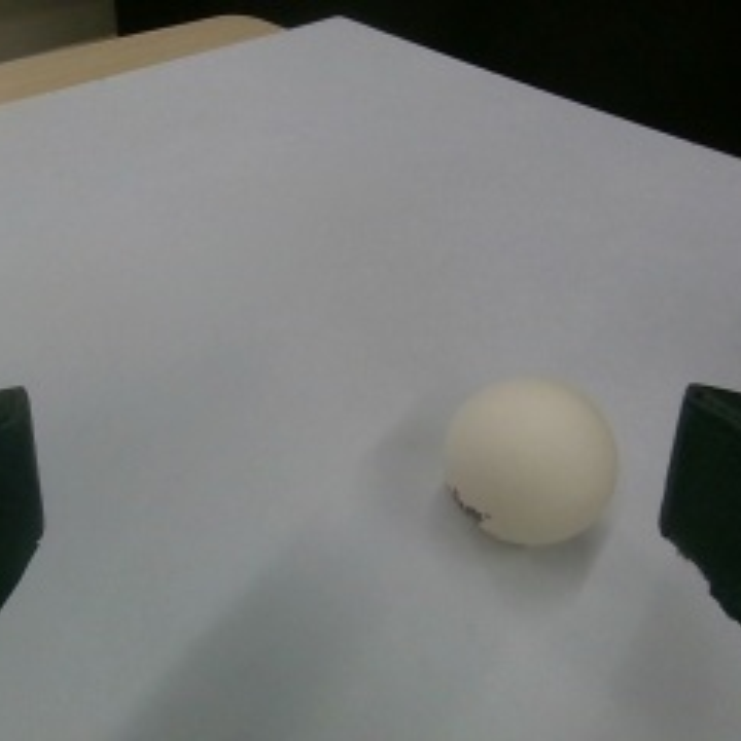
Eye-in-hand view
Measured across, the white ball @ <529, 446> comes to 0.038 meters.
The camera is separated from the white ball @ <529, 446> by 0.147 meters.
